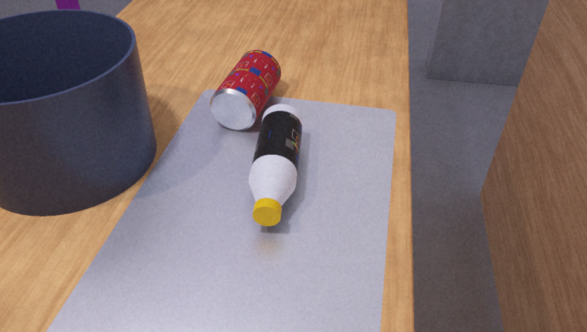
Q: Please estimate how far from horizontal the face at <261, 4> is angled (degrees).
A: 0 degrees
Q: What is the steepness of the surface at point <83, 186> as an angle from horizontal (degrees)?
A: 88 degrees
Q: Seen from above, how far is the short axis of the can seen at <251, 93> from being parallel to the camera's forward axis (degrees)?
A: 74 degrees
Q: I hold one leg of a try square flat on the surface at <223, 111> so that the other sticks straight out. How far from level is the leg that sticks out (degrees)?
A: 0 degrees
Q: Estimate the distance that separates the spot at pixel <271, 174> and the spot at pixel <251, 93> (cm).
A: 15.7cm
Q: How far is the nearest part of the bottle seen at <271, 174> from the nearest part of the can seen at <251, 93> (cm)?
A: 1.1cm
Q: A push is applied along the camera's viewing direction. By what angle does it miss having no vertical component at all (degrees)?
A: 41 degrees
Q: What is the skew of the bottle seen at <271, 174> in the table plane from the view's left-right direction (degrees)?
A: 85 degrees
